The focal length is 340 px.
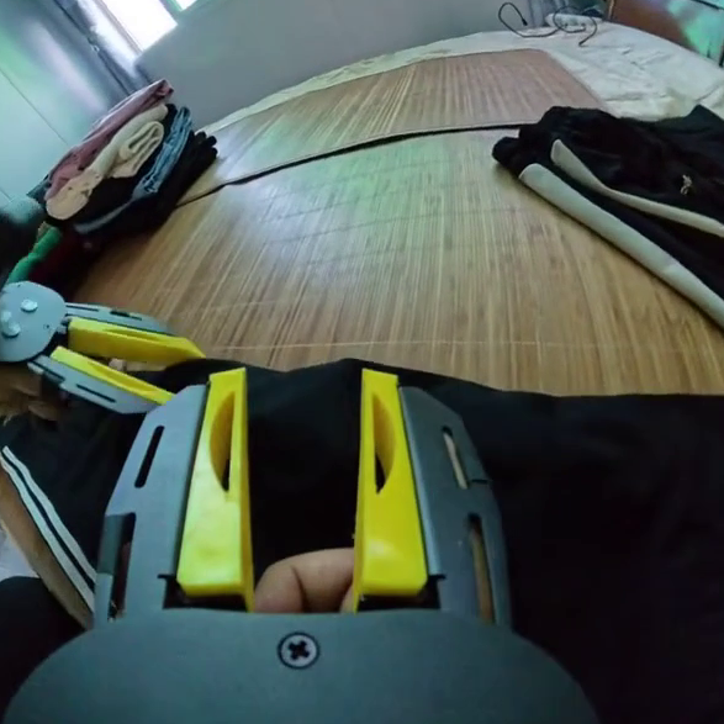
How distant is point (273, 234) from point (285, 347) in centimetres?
26.3

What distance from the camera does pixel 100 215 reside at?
783 mm

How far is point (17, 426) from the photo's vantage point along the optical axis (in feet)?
1.659

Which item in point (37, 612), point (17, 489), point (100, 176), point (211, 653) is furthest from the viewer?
point (100, 176)

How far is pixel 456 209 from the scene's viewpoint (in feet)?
1.468

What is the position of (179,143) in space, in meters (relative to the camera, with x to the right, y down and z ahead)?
(-0.526, -0.685, 0.845)

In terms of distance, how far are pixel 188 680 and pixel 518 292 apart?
0.381 m

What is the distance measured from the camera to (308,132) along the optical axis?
824 mm

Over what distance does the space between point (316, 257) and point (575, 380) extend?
358mm

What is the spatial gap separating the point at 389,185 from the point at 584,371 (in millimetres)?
415

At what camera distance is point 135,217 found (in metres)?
0.794

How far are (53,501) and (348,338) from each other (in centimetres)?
47.7

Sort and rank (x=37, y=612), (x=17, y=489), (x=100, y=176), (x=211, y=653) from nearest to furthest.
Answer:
(x=211, y=653)
(x=37, y=612)
(x=17, y=489)
(x=100, y=176)

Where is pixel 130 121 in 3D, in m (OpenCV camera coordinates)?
(-0.613, -0.701, 0.695)

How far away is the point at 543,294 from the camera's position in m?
0.333

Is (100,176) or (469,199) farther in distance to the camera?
(100,176)

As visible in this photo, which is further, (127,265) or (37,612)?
(127,265)

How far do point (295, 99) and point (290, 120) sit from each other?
34.0 centimetres

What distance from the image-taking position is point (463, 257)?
392 millimetres

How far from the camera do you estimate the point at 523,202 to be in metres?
0.422

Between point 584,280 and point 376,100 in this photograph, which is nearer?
point 584,280

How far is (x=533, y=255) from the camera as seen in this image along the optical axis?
1.199ft

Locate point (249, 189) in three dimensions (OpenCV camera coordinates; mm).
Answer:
(-246, -404, 718)
